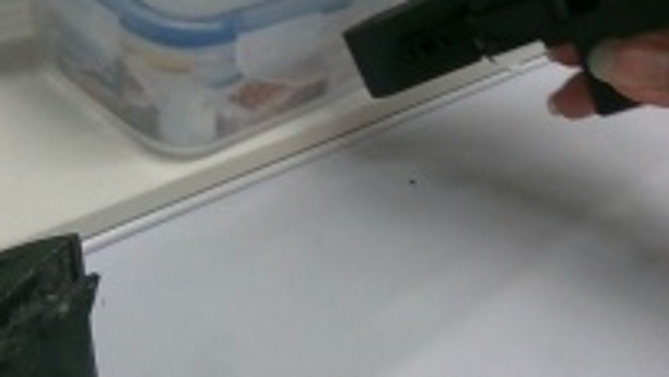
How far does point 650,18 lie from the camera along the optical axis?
181 millimetres

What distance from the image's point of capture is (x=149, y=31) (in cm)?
20.2

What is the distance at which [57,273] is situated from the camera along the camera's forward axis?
0.085 meters

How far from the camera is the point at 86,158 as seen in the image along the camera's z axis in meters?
0.227

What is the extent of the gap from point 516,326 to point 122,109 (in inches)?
5.69

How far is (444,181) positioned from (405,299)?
67 millimetres

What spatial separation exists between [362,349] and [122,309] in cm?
6.9

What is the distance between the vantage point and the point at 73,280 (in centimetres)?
8.7

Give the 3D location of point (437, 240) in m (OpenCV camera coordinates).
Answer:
(0.036, 0.019, 0.247)

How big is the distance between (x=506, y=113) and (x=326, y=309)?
15.4cm

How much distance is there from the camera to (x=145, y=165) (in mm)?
230

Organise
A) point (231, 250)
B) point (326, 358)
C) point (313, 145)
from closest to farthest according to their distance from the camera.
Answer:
point (326, 358) < point (231, 250) < point (313, 145)

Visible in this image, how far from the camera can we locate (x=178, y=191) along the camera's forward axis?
0.232m

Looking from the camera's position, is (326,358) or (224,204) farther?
(224,204)

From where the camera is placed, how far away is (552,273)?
0.244 metres

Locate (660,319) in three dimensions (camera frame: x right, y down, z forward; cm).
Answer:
(11.2, 4.5, 23.6)

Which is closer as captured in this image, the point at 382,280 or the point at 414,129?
the point at 382,280

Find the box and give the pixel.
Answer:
[214,4]
